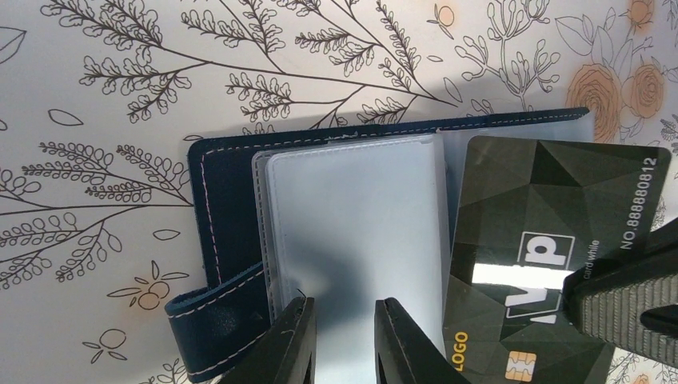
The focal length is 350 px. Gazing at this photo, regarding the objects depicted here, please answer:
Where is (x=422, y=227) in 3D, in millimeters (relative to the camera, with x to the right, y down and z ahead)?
(26, 12, 109)

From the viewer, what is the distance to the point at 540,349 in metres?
0.11

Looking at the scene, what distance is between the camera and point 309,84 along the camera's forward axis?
0.11 m

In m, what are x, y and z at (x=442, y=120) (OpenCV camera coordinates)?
(0.037, -0.026, 0.125)

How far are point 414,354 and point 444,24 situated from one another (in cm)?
11.0

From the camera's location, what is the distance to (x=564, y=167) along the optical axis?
0.10m

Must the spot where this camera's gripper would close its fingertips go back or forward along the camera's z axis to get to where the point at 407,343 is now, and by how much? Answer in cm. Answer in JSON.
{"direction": "back", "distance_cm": 2.9}

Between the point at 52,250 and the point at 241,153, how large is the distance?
0.05m

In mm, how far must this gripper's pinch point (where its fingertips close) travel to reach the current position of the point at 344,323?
8

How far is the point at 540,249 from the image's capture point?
0.10 metres

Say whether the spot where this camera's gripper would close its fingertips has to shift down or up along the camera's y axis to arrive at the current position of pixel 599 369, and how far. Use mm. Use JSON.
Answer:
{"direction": "down", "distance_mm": 23}

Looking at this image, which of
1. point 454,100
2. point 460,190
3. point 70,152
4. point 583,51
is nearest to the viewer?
point 70,152

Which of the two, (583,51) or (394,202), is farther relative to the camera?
(583,51)

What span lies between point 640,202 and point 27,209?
0.16m

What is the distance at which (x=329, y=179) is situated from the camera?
9.5 centimetres

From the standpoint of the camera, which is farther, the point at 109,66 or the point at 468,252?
the point at 468,252

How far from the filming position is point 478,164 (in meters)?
0.10

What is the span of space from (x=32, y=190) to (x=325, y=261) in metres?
0.07

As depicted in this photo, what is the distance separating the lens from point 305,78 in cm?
10.5

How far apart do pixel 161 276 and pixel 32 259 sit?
29mm

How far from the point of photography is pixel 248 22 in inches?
3.85

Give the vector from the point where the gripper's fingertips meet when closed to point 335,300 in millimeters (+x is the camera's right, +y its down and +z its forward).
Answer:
(-3, -3, 5)

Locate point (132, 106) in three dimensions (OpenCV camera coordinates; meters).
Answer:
(-0.054, -0.022, 0.089)

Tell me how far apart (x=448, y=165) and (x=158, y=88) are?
0.09 metres

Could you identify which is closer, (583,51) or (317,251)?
(317,251)

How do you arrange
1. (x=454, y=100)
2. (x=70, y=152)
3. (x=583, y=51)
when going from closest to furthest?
1. (x=70, y=152)
2. (x=454, y=100)
3. (x=583, y=51)

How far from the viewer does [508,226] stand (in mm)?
105
